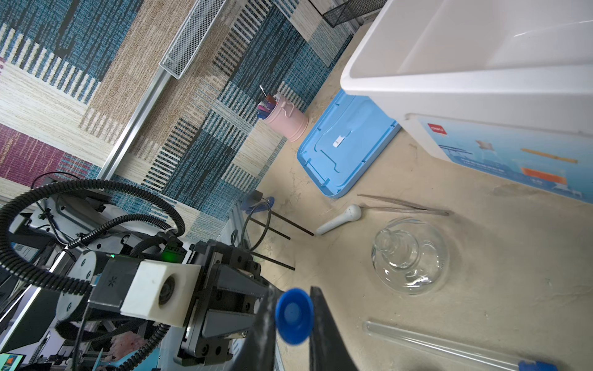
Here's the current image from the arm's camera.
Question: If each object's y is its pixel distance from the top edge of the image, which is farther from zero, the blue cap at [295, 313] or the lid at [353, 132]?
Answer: the blue cap

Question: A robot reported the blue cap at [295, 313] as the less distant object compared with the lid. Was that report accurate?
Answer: yes

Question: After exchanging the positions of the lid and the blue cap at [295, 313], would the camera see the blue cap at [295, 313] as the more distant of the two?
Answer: yes

